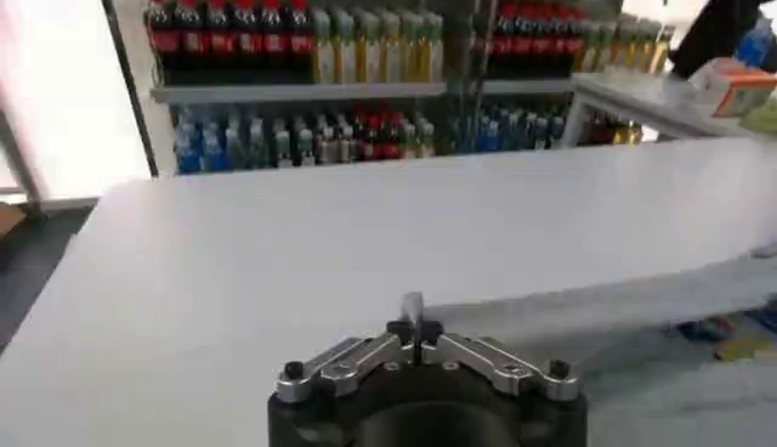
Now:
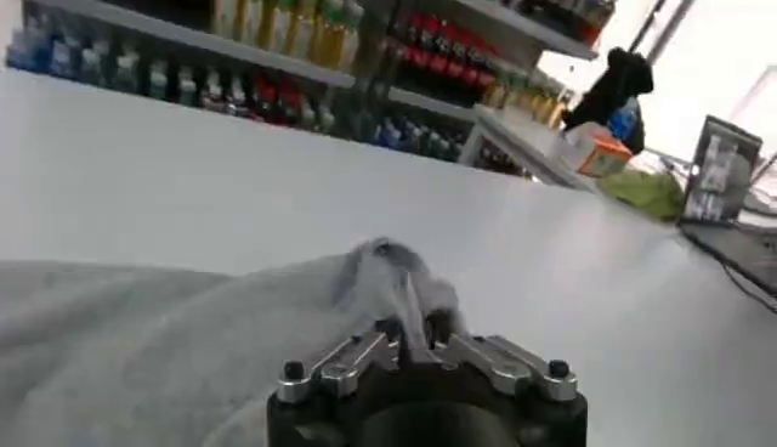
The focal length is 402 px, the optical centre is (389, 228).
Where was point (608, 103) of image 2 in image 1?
[726, 30]
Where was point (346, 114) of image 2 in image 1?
[444, 119]
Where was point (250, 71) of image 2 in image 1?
[350, 105]
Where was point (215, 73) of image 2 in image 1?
[322, 116]
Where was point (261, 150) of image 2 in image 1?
[439, 185]
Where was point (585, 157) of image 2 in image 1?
[720, 98]
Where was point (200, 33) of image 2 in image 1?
[305, 86]
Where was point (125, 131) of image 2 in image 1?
[343, 200]
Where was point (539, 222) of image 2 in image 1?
[704, 186]
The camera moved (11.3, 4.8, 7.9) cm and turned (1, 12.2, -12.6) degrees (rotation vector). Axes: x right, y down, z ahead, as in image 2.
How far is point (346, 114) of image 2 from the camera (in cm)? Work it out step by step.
In image 1: (444, 119)
Lens distortion: small
With the camera's turn undone = (444, 119) rotated by (-1, -12.2, 12.6) degrees = (380, 133)
Parallax in x = 380 − 346 = 34 px
Pixels from centre = 380 − 389 = -9 px
Depth = (focal length × move right − pixels from centre × move ahead) / parallax = (402 × 11.3 − (-9) × 7.9) / 34 = (4542.6 − (-71.1)) / 34 = 4613.7 / 34 = 135.7 cm
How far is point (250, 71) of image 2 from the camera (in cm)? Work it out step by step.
In image 1: (350, 105)
Lens distortion: small
With the camera's turn undone = (350, 105) rotated by (-1, -12.2, 12.6) degrees = (290, 93)
Parallax in x = 290 − 250 = 40 px
Pixels from centre = 290 − 389 = -99 px
Depth = (focal length × move right − pixels from centre × move ahead) / parallax = (402 × 11.3 − (-99) × 7.9) / 40 = (4542.6 − (-782.1)) / 40 = 5324.7 / 40 = 133.1 cm
